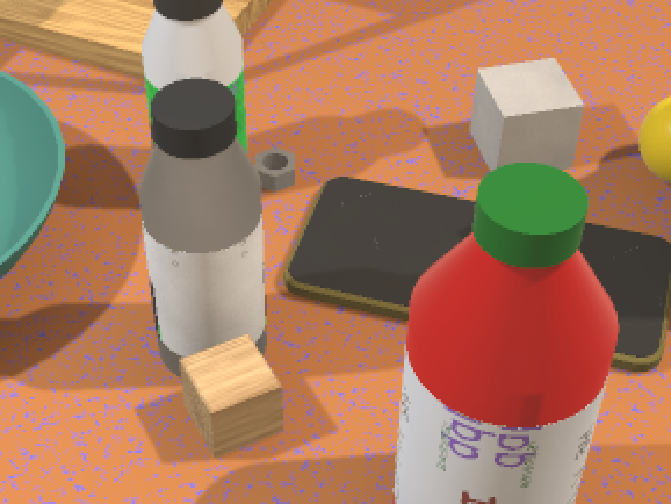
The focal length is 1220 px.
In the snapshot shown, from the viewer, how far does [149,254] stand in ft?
1.51

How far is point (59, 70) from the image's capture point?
25.73 inches

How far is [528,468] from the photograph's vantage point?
0.38m

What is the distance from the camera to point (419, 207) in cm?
56.5

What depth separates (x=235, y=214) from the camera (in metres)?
0.44
